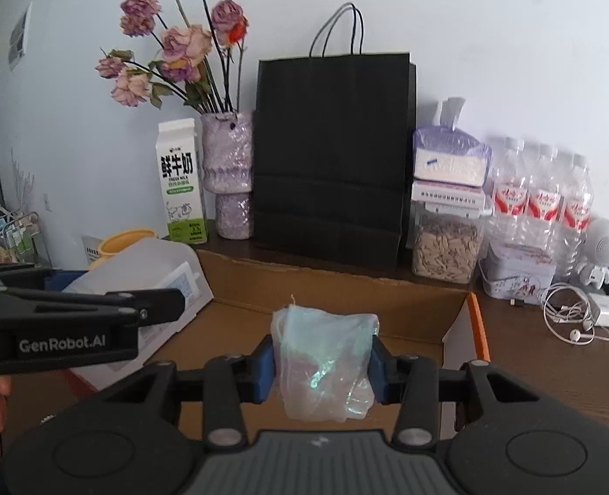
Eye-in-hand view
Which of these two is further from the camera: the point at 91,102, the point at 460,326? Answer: the point at 91,102
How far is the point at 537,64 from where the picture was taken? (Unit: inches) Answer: 14.3 in
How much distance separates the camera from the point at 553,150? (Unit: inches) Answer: 15.2 in
